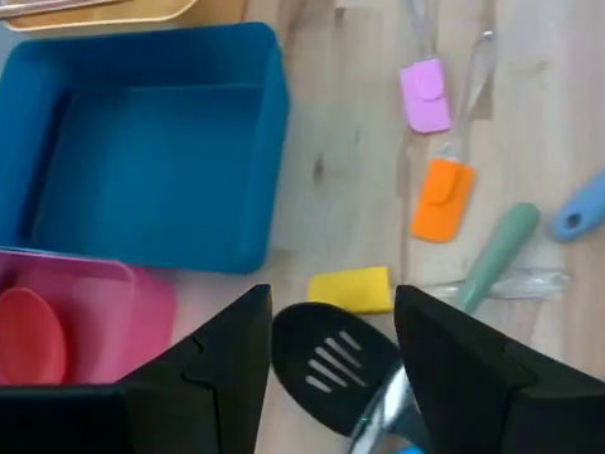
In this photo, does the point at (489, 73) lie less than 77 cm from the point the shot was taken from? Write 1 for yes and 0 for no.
1
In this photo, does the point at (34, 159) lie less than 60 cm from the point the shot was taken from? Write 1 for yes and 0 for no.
1
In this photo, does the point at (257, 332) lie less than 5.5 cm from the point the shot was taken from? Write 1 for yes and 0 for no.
0
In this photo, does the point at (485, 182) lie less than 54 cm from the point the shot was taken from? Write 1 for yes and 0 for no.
1
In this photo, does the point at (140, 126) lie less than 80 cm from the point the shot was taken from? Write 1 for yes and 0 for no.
1
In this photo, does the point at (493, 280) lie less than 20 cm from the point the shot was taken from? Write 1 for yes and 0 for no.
0
